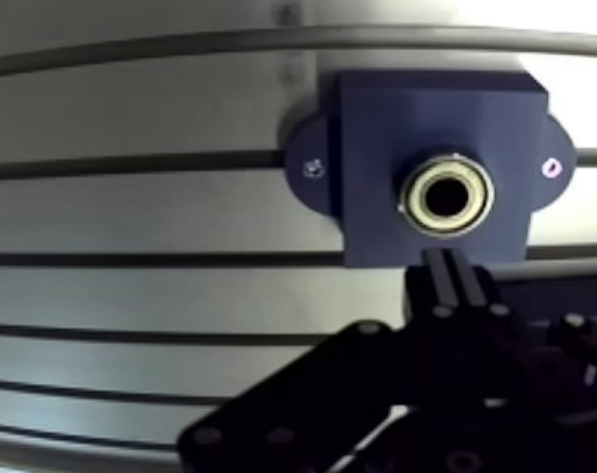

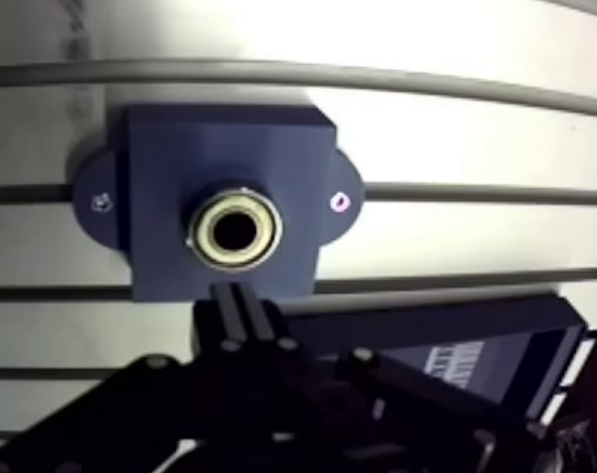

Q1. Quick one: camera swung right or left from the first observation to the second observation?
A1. right

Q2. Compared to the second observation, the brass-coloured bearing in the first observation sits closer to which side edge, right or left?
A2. right

